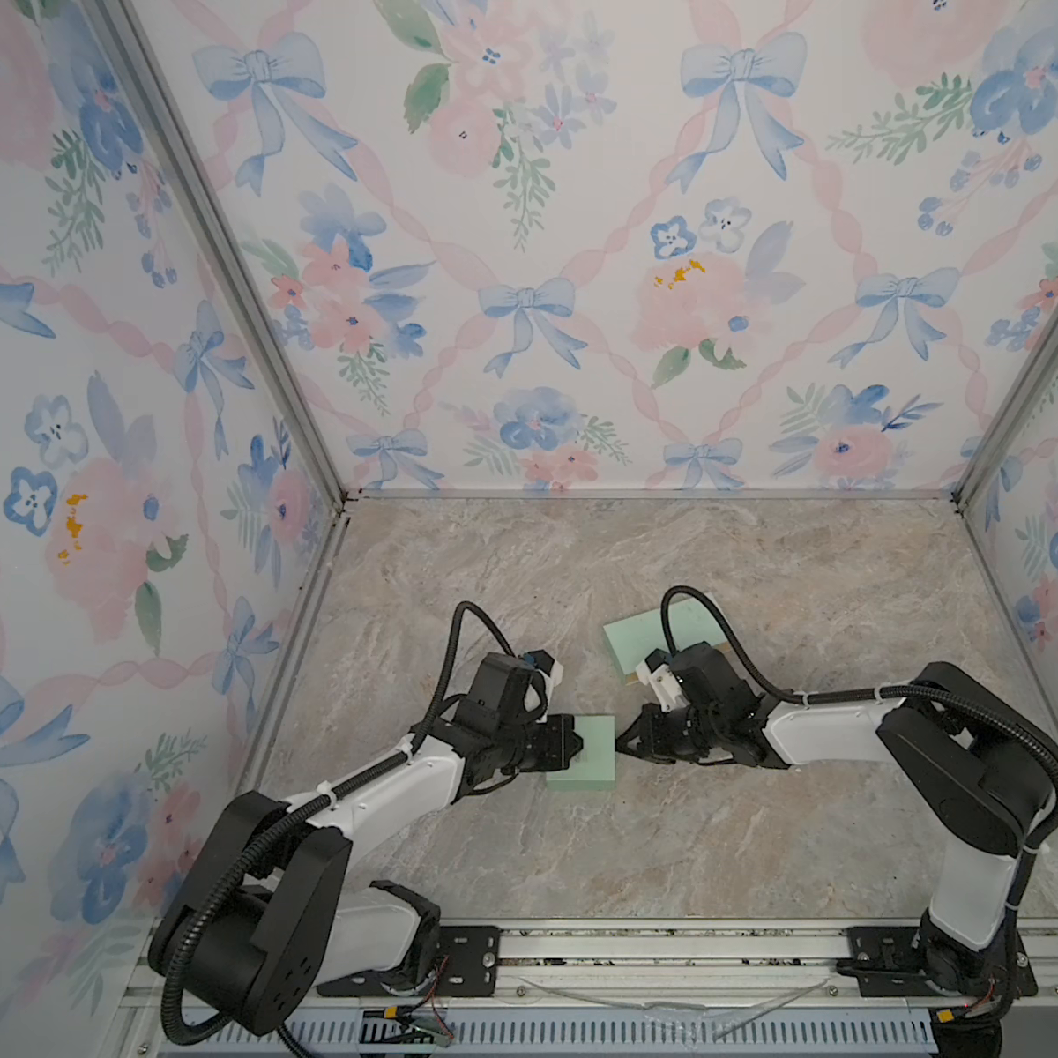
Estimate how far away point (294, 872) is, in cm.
43.3
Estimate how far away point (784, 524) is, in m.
1.195
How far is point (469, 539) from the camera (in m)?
1.171
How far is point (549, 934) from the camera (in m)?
0.793
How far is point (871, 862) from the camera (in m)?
0.834
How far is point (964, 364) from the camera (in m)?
1.064
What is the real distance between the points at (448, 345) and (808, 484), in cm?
70.0
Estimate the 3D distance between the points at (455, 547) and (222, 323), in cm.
47.1
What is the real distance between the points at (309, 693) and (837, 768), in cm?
77.0
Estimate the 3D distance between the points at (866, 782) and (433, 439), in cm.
89.0
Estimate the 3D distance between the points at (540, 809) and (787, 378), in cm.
76.9
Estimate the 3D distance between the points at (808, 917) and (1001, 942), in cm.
21.9
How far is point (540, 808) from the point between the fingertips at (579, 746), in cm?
9.6
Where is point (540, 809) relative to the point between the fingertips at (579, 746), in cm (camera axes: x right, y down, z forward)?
-5.2, 8.1, -1.3
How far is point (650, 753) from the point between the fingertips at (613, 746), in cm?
11.1
